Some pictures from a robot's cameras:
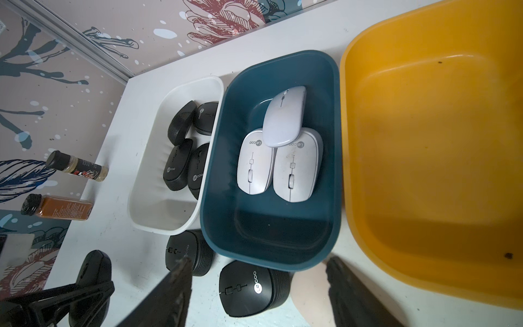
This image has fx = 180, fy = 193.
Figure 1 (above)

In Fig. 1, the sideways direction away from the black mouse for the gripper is right.
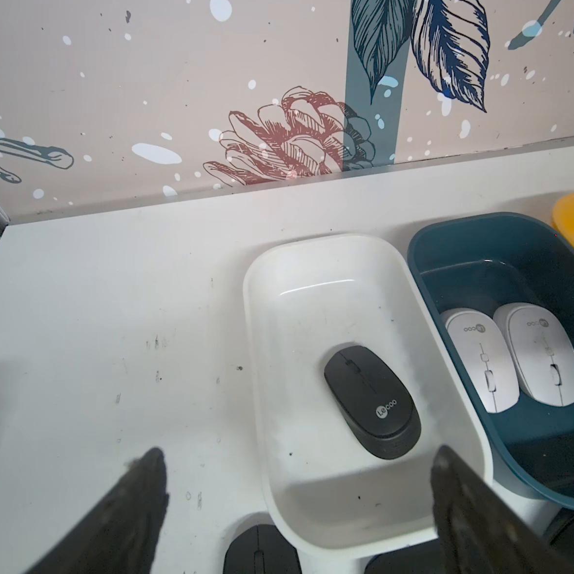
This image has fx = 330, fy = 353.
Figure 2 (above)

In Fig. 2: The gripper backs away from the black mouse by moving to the left.
